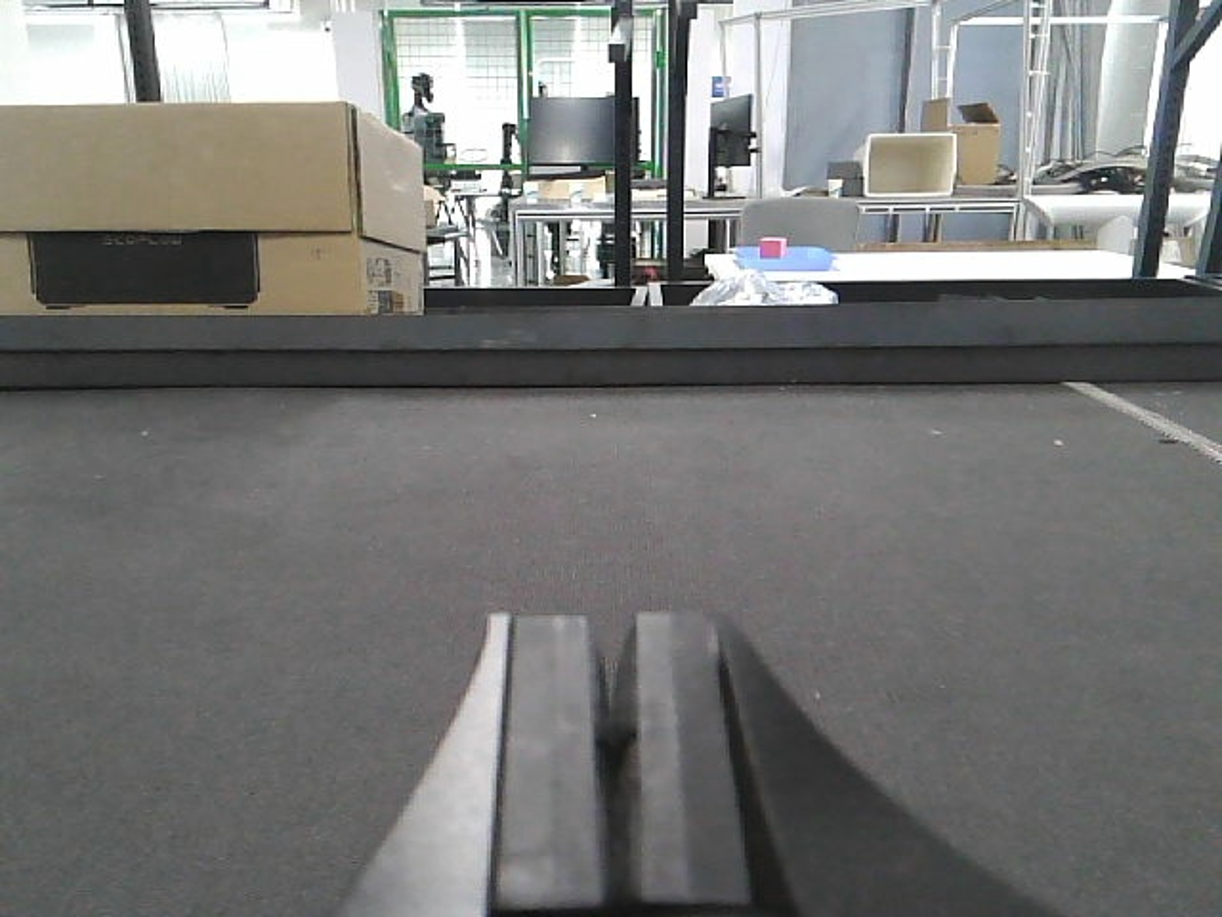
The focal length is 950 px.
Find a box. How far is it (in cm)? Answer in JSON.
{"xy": [142, 209], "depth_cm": 98.2}
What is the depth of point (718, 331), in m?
0.963
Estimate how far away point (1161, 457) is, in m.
0.733
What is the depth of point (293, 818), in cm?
35.9
